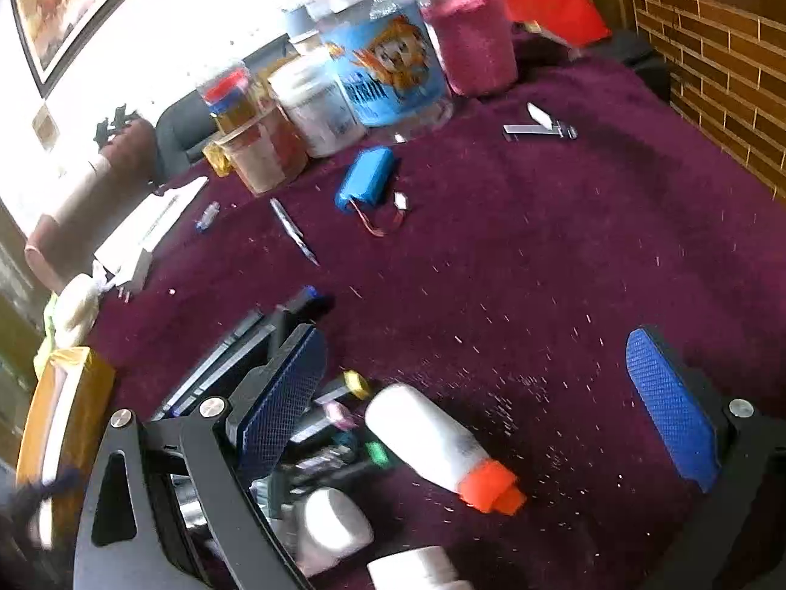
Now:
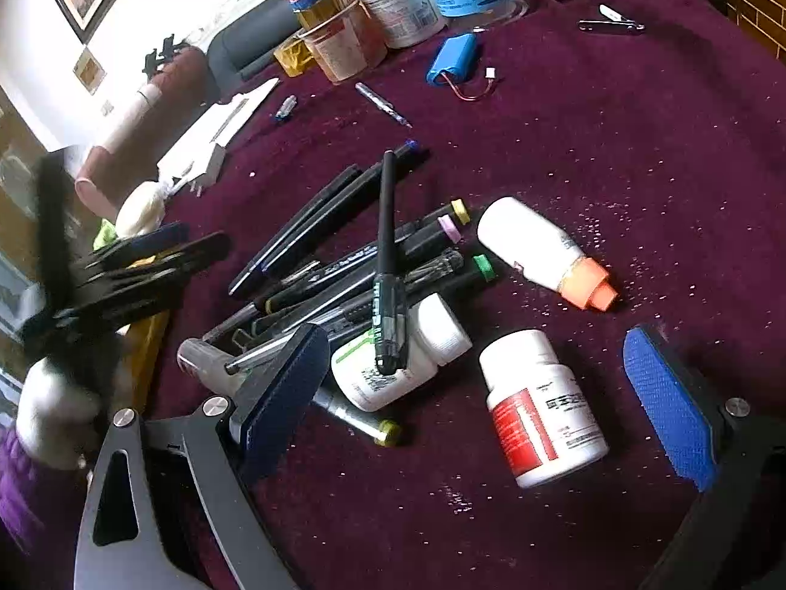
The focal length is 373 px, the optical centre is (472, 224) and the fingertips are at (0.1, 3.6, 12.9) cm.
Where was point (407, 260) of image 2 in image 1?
[298, 448]
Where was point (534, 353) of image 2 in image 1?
[421, 573]
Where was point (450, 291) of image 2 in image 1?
[345, 482]
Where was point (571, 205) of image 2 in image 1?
[481, 381]
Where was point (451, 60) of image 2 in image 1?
[364, 181]
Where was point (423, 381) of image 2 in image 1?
[321, 570]
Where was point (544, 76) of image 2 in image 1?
[463, 203]
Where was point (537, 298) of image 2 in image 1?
[439, 492]
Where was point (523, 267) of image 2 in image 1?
[417, 468]
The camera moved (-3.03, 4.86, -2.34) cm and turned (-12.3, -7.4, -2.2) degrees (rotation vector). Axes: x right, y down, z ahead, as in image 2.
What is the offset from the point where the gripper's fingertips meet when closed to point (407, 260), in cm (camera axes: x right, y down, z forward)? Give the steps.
Same point in image 1: (298, 448)
Lens distortion: too large to triangulate
Depth by eye ~ 18.3 cm
Right of the camera = (x - centre x) * depth / focal length = (407 - 472) * 18.3 / 373 = -3.2 cm
Down from the camera = (y - centre y) * depth / focal length = (260 - 224) * 18.3 / 373 = 1.8 cm
From the fingertips = (right, down, depth) - fingertips = (-3.2, 1.8, 18.3) - (0.1, 3.6, 12.9) = (-3.3, -1.8, 5.4) cm
Between the fingers? no
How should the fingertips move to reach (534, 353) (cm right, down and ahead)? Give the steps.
Same point in image 1: (421, 573)
Lens distortion: too large to triangulate
Depth by eye ~ 13.1 cm
Right of the camera ~ 2.3 cm
Down from the camera ~ 4.7 cm
From the fingertips = (right, down, depth) - fingertips = (2.3, 4.7, 13.1) - (0.1, 3.6, 12.9) = (2.2, 1.1, 0.2) cm
Between the fingers? maybe
